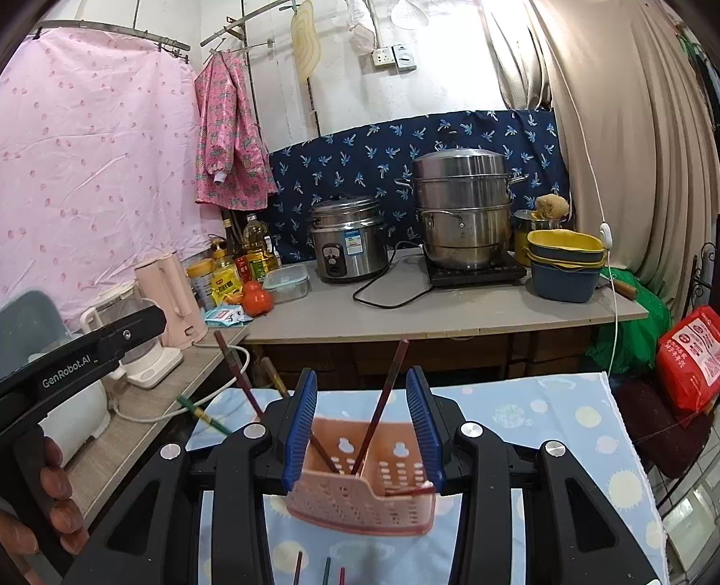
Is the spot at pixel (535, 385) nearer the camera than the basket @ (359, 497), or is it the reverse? basket @ (359, 497)
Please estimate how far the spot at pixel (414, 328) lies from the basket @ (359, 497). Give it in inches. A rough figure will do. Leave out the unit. 17
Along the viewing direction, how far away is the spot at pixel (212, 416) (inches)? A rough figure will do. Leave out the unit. 19
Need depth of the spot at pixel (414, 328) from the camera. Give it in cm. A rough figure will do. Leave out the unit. 62
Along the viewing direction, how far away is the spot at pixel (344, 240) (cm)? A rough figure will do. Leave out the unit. 87
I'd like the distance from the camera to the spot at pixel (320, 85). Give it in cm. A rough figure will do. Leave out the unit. 102
